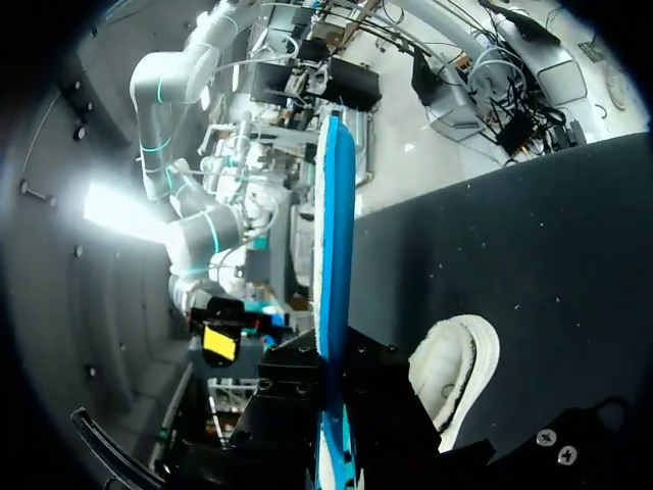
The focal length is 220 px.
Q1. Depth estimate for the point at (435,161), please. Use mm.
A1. 1087

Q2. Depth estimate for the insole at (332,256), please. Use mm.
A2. 72

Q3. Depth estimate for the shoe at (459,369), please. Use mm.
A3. 146

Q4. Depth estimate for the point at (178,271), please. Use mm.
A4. 332

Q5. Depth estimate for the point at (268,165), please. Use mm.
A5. 3582

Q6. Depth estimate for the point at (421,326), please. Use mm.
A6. 258

